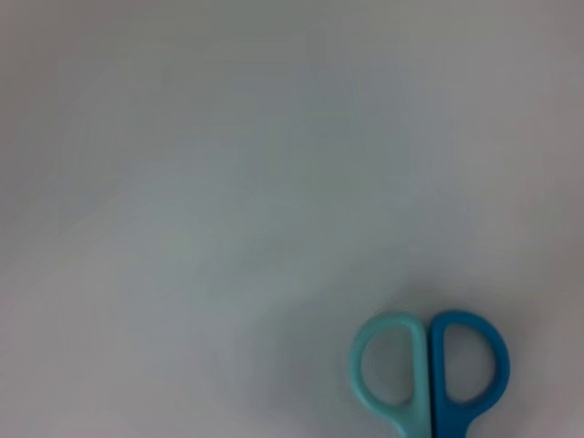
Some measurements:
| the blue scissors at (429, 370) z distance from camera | 0.184 meters. |
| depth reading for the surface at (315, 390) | 0.188 meters. |
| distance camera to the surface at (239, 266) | 0.194 meters. |
